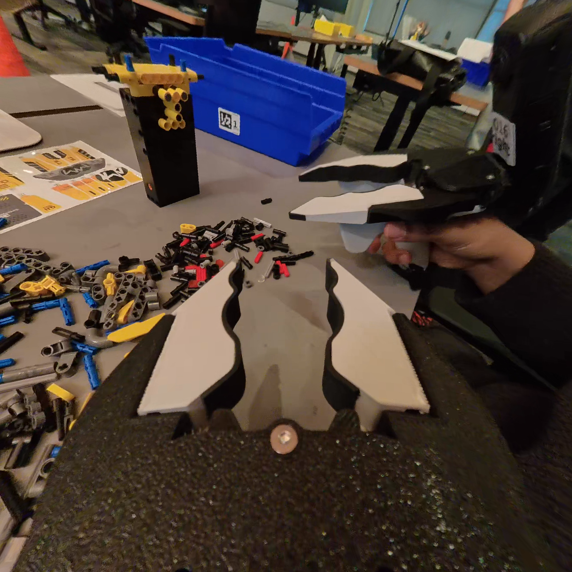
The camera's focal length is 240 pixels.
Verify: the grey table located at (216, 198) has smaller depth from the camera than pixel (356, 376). No.
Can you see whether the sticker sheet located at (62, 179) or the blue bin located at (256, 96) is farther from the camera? The blue bin.
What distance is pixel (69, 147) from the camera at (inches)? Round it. 13 inches.
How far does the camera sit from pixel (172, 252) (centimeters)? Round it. 24 centimeters.
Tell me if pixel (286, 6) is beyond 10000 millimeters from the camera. No.
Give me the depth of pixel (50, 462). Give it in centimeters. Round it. 12 centimeters.
